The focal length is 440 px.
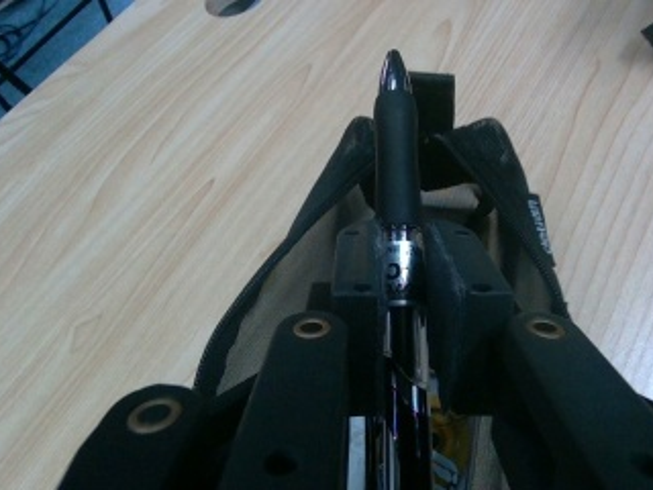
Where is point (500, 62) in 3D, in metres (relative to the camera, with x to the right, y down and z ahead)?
(0.101, -0.106, 0.248)

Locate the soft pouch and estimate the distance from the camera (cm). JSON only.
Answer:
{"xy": [500, 194], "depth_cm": 12.0}

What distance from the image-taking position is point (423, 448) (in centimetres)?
8.6

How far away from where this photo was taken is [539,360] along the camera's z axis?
63 millimetres

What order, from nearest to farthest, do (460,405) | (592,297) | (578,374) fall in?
(578,374) → (460,405) → (592,297)

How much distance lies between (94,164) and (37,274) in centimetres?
7.6

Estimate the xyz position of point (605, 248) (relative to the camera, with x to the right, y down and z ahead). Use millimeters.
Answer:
(122, 1, 185)

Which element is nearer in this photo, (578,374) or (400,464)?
(578,374)

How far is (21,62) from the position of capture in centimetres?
125.4

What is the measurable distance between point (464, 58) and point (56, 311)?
266 millimetres

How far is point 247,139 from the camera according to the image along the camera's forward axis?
0.27 metres

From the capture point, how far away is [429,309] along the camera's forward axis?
0.09 metres

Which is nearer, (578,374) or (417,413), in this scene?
(578,374)

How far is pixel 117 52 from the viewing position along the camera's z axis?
1.123 ft

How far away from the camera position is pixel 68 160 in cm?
29.7

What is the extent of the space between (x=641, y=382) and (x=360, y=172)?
0.437ft

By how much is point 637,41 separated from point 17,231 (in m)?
0.37

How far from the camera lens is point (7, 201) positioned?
29.3 cm
